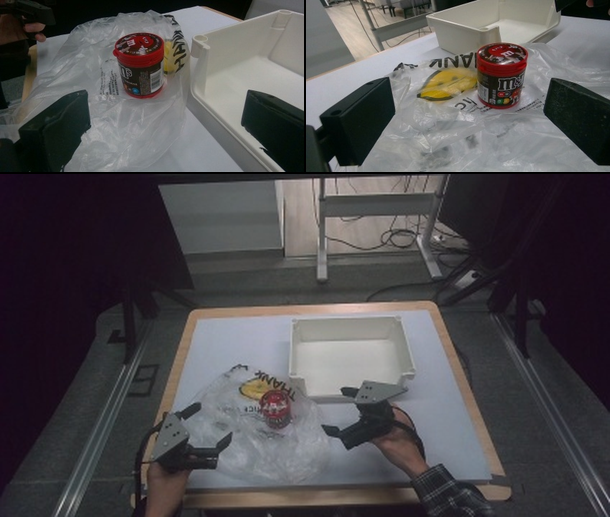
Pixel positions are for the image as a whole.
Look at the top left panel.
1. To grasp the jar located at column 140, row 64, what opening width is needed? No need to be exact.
approximately 56 millimetres
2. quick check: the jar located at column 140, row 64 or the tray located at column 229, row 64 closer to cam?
the jar
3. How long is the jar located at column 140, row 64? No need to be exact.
approximately 91 millimetres
